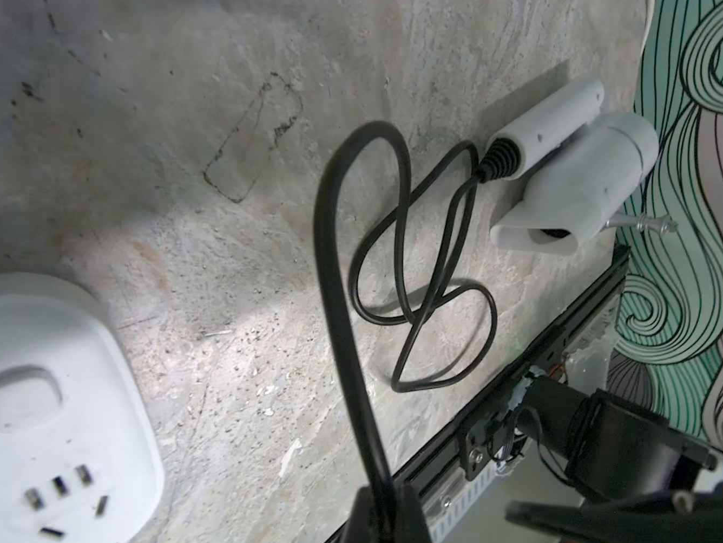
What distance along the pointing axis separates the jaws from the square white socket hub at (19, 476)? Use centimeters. 1.2 cm.
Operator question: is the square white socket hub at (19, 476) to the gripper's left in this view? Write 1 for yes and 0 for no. 1
